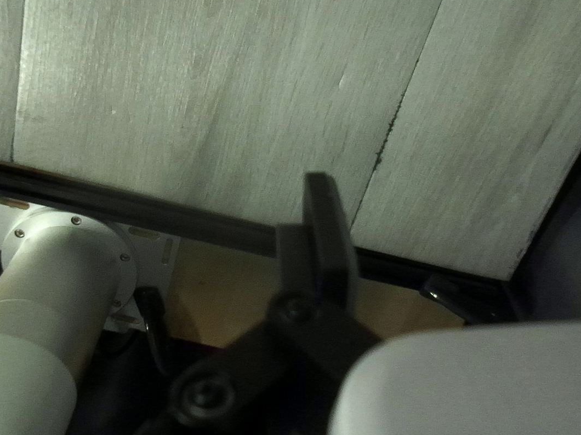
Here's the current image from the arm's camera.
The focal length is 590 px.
- pixel column 108, row 246 camera range: 52 cm.
- pixel column 58, row 300 camera range: 43 cm.
- pixel column 525, row 59 camera range: 47 cm.
- pixel column 306, row 156 camera range: 51 cm.
- pixel column 326, row 220 camera range: 13 cm.
- pixel column 163, row 221 camera range: 52 cm.
- measured depth of pixel column 399, row 316: 60 cm.
